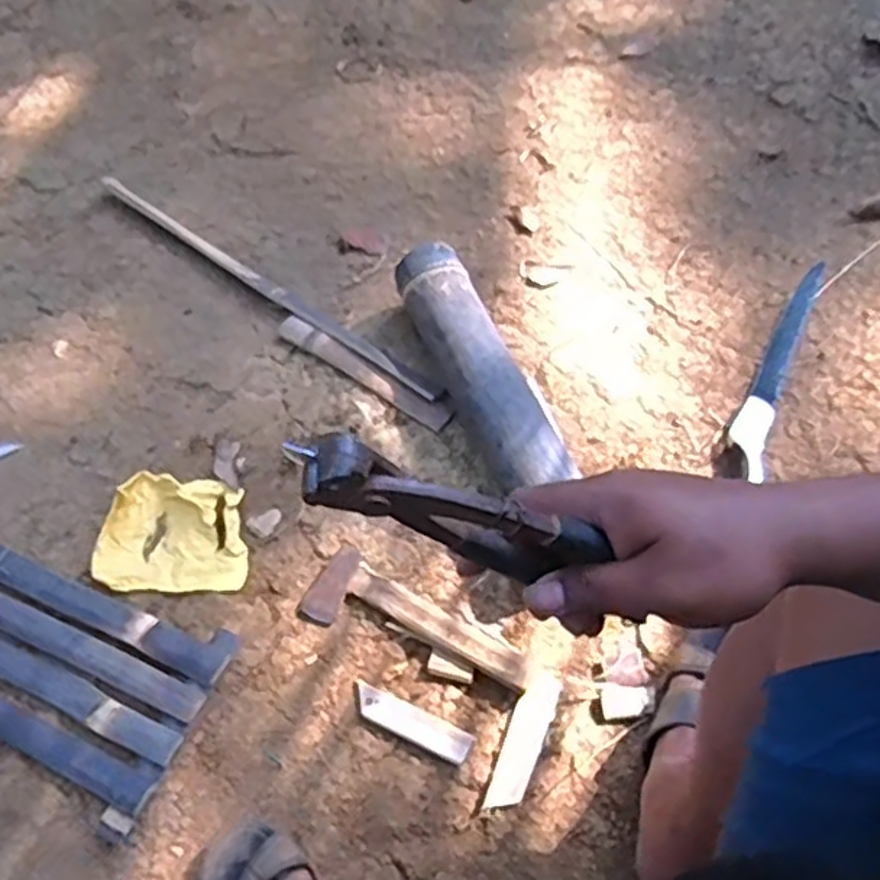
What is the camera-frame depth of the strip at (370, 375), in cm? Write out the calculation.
Edge pixels: (279, 324), (447, 424)
True size across the line of sight ≈ 25.7 cm
Size in pixels = √((447 - 279)² + (424 - 324)²) = 196 px
Focal length ≈ 810 px
Depth = focal length · true size / size in pixels = 810 · 25.7 / 196 = 106.2 cm
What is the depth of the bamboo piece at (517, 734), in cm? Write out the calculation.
Edge pixels: (549, 671), (496, 810)
True size across the line of sight ≈ 15.5 cm
Size in pixels = √((549 - 496)² + (810 - 671)²) = 149 px
Depth = focal length · true size / size in pixels = 810 · 15.5 / 149 = 84.3 cm
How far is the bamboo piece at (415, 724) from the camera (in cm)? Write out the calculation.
Edge pixels: (356, 696), (469, 753)
True size across the line of sight ≈ 13.4 cm
Size in pixels = √((469 - 356)² + (753 - 696)²) = 127 px
Depth = focal length · true size / size in pixels = 810 · 13.4 / 127 = 85.5 cm
